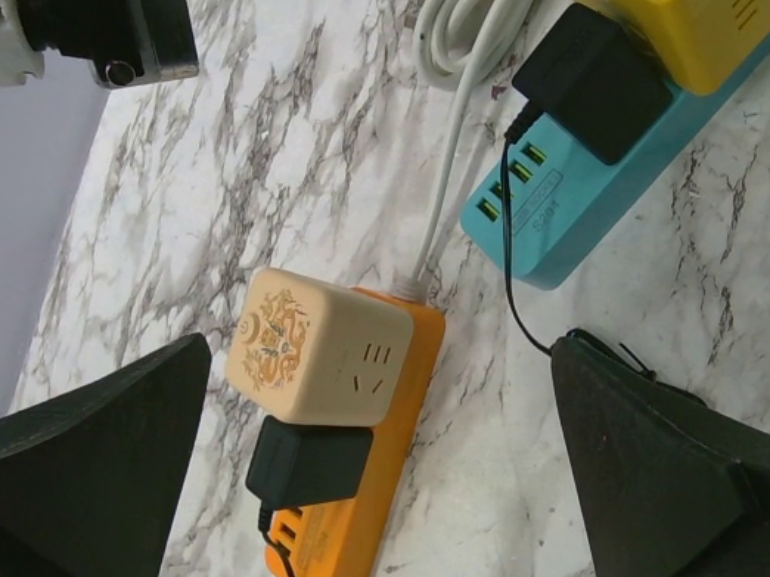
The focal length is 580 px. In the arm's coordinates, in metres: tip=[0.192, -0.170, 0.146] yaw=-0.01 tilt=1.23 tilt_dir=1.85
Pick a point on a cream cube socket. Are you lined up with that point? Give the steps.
Cream cube socket: at (317, 349)
Where the gripper would land if it went straight down: (583, 380)
Error right in the image ≈ -0.072 m
Error up in the image ≈ 0.010 m
Image right, in the arm's axes = (cos(yaw), sin(yaw)) = (cos(-0.01), sin(-0.01)) = (1.000, -0.010)
Image up, in the arm's axes = (-sin(yaw), cos(yaw)) = (0.010, 1.000)
Move = error right * image right + error up * image up = -0.072 * (1.000, -0.010) + 0.010 * (0.010, 1.000) = (-0.072, 0.011) m
Target = tip + move = (0.192, -0.170) + (-0.072, 0.011) = (0.120, -0.159) m
Distance to move = sqrt((-0.072)^2 + 0.011^2) = 0.073 m
Lined up (within 0.02 m)? 0.073 >= 0.02, so no
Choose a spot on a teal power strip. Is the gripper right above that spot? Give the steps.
Teal power strip: at (570, 198)
Where the gripper would land if it went straight down: (583, 380)
Error right in the image ≈ 0.012 m (measured parallel to the ground, though from here the point appears left of the landing spot)
Error up in the image ≈ 0.071 m
Image right, in the arm's axes = (cos(yaw), sin(yaw)) = (cos(-0.01), sin(-0.01)) = (1.000, -0.010)
Image up, in the arm's axes = (-sin(yaw), cos(yaw)) = (0.010, 1.000)
Move = error right * image right + error up * image up = 0.012 * (1.000, -0.010) + 0.071 * (0.010, 1.000) = (0.013, 0.071) m
Target = tip + move = (0.192, -0.170) + (0.013, 0.071) = (0.205, -0.099) m
Distance to move = sqrt(0.013^2 + 0.071^2) = 0.072 m
Lined up (within 0.02 m)? 0.072 >= 0.02, so no
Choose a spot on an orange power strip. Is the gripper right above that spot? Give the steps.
Orange power strip: at (334, 537)
Where the gripper would land if it went straight down: (583, 380)
Error right in the image ≈ -0.121 m
Error up in the image ≈ -0.073 m
Image right, in the arm's axes = (cos(yaw), sin(yaw)) = (cos(-0.01), sin(-0.01)) = (1.000, -0.010)
Image up, in the arm's axes = (-sin(yaw), cos(yaw)) = (0.010, 1.000)
Move = error right * image right + error up * image up = -0.121 * (1.000, -0.010) + (-0.073) * (0.010, 1.000) = (-0.122, -0.072) m
Target = tip + move = (0.192, -0.170) + (-0.122, -0.072) = (0.070, -0.242) m
Distance to move = sqrt((-0.122)^2 + (-0.072)^2) = 0.142 m
Lined up (within 0.02 m)? 0.142 >= 0.02, so no
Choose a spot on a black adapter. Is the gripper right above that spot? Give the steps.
Black adapter: at (586, 75)
Where the gripper would land if it went straight down: (583, 380)
Error right in the image ≈ 0.040 m
Error up in the image ≈ 0.091 m
Image right, in the arm's axes = (cos(yaw), sin(yaw)) = (cos(-0.01), sin(-0.01)) = (1.000, -0.010)
Image up, in the arm's axes = (-sin(yaw), cos(yaw)) = (0.010, 1.000)
Move = error right * image right + error up * image up = 0.040 * (1.000, -0.010) + 0.091 * (0.010, 1.000) = (0.041, 0.091) m
Target = tip + move = (0.192, -0.170) + (0.041, 0.091) = (0.233, -0.079) m
Distance to move = sqrt(0.041^2 + 0.091^2) = 0.100 m
Lined up (within 0.02 m)? 0.100 >= 0.02, so no
